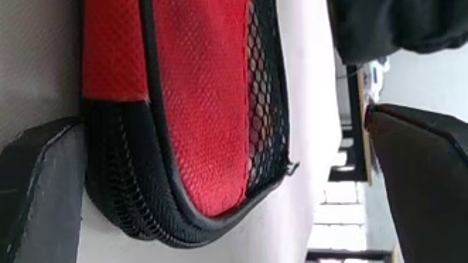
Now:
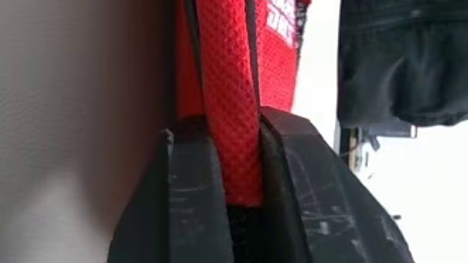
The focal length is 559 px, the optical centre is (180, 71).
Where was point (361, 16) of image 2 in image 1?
out of view
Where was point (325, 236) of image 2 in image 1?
on the gripper
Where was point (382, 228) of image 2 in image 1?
on the gripper
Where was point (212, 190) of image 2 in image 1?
on the gripper
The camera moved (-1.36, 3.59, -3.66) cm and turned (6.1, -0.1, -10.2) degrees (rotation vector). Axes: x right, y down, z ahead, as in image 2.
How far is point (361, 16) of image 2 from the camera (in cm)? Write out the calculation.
Same point in image 1: out of view, so can't triangulate
Estimated depth ≈ 70.8 cm
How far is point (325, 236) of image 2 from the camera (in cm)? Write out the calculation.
Same point in image 1: it moves with the camera, so can't triangulate
Estimated depth ≈ 6.3 cm
